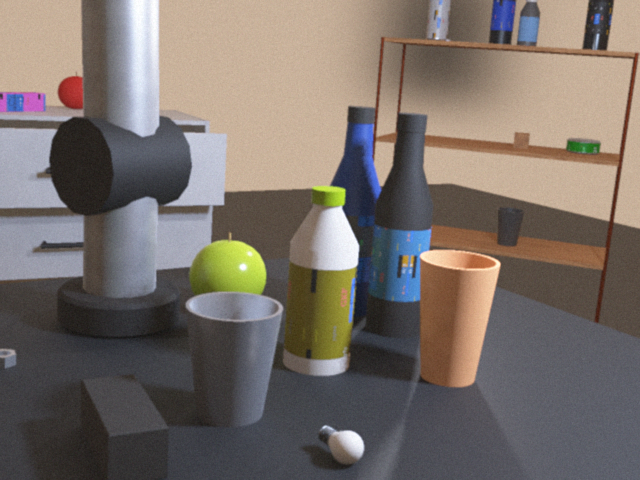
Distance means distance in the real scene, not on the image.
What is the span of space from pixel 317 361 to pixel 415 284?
0.163 m

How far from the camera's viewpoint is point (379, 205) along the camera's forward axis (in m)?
0.847

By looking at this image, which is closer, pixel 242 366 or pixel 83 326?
pixel 242 366

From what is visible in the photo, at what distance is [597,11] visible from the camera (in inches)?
78.42

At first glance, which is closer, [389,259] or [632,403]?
[632,403]

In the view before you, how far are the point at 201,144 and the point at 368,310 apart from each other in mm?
908

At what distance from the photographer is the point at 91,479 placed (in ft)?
1.775

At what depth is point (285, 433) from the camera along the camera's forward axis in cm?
62.6

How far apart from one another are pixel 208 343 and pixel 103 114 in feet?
0.933

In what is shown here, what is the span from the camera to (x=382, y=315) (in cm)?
85.9

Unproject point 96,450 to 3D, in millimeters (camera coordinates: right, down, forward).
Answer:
(-153, 144, 563)

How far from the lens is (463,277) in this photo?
0.707 m

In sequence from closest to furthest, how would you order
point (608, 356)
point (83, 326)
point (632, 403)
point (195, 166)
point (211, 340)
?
1. point (211, 340)
2. point (632, 403)
3. point (83, 326)
4. point (608, 356)
5. point (195, 166)

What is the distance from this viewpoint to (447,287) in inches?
28.08

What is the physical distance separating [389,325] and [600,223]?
16.802 ft

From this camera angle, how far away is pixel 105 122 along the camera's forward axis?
77.2 centimetres

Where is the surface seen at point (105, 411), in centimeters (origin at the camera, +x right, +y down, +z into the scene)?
(-14.6, 11.6, 55.8)
